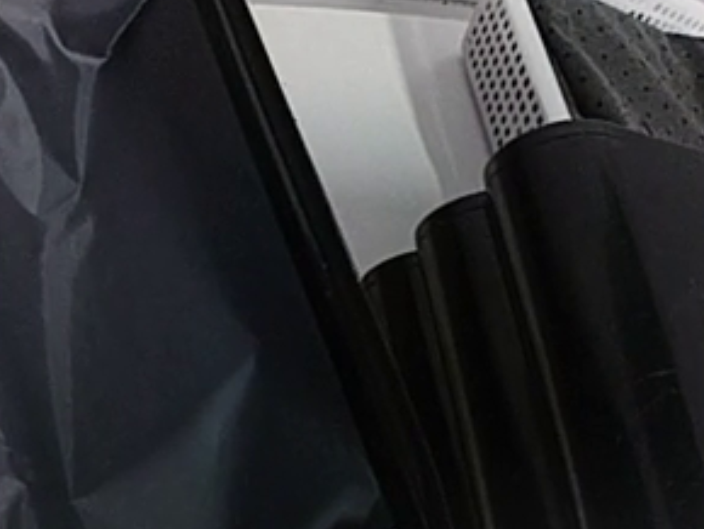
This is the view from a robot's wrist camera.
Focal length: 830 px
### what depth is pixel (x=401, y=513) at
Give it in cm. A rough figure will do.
30

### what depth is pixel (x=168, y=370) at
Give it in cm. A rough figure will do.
37

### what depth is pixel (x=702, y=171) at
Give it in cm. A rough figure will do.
36

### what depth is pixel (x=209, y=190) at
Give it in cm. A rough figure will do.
37

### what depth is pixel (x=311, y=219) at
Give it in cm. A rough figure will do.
33

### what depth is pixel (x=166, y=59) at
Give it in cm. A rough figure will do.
39

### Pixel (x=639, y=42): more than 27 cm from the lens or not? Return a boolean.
true

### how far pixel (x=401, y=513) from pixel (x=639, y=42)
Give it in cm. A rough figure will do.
44

